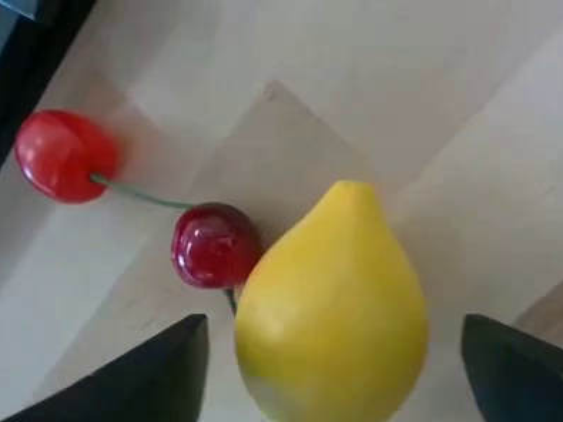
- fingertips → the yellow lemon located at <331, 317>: 26 millimeters.
